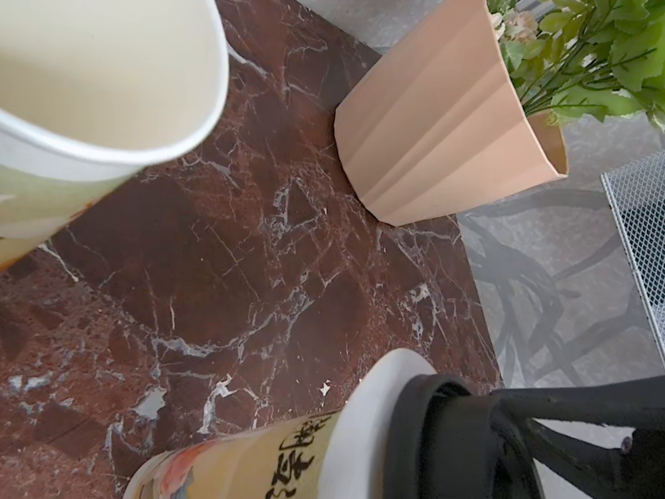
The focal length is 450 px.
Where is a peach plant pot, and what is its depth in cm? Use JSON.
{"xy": [439, 142], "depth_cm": 40.5}
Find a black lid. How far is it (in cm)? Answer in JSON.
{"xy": [457, 465], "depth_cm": 12.2}
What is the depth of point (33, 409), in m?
0.220
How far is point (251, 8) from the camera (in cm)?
44.3
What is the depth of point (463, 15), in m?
0.374
